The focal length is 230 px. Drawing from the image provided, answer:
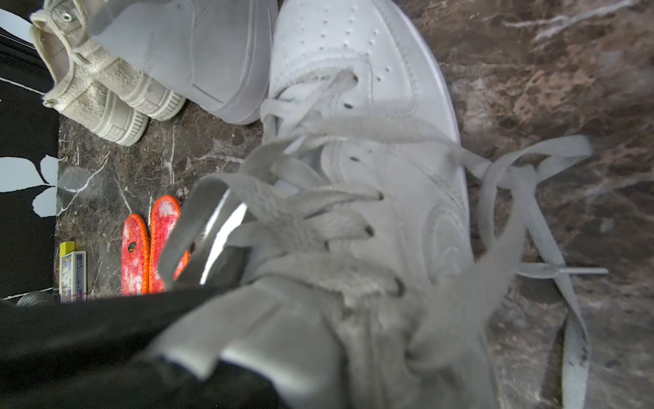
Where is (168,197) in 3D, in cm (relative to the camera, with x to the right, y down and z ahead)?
(-18.3, -1.4, 27.0)

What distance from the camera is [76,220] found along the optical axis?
0.445 m

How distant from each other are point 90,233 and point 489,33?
23.41 inches

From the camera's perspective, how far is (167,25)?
13.0 cm

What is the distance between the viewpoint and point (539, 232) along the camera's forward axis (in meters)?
0.115

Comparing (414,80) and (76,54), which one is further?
(76,54)

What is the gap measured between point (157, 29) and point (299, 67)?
94 mm

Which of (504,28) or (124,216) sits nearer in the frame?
(504,28)

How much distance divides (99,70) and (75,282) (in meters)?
0.367

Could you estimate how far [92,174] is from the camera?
417 mm

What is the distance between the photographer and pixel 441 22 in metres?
0.142

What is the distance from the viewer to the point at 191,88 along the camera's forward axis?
161mm

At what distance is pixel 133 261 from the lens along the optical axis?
299 mm

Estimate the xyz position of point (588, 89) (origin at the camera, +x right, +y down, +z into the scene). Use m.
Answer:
(0.126, -0.054, 0.109)

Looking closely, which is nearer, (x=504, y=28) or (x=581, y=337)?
(x=581, y=337)

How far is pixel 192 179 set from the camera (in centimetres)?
26.3

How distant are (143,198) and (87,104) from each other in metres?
0.118

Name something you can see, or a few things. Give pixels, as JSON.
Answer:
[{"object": "shoe", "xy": [371, 106]}]
